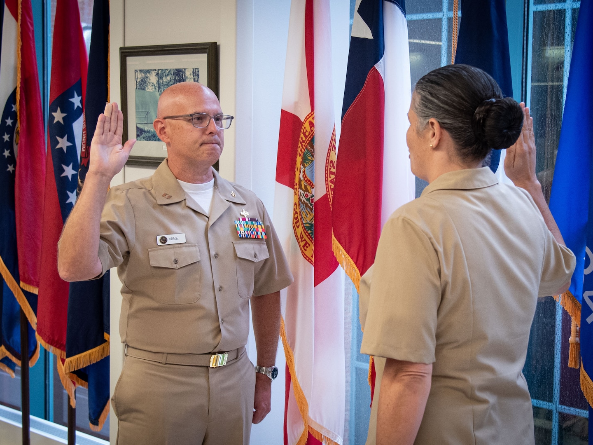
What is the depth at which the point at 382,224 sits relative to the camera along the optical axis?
6.96ft

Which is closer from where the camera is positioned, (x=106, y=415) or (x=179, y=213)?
(x=179, y=213)

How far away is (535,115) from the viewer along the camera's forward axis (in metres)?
2.22

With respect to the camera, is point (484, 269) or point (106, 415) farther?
point (106, 415)

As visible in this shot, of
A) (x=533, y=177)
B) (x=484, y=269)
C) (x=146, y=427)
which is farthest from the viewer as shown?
(x=146, y=427)

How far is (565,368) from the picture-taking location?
2227mm

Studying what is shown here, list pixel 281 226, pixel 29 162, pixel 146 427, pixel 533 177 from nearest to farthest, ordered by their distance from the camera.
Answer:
1. pixel 533 177
2. pixel 146 427
3. pixel 281 226
4. pixel 29 162

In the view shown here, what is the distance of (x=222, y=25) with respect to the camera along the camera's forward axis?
2418 millimetres

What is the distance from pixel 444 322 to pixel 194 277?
39.3 inches

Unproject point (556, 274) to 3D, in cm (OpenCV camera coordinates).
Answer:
(67, 13, 139)

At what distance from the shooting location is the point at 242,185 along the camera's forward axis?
99.9 inches

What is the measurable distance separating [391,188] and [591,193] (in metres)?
0.70

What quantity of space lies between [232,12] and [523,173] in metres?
1.47

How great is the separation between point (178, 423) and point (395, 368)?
990 mm

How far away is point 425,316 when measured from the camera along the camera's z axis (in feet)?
3.62

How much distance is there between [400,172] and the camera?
2126 mm

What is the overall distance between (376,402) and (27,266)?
2402 mm

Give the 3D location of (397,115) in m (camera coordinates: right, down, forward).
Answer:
(0.39, -0.42, 2.12)

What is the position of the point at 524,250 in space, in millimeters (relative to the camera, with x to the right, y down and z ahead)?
(518, 64, 1227)

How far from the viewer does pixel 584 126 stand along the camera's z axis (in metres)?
1.84

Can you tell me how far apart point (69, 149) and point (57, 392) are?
1.90 metres

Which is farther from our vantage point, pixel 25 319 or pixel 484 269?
pixel 25 319

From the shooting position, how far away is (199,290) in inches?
74.5
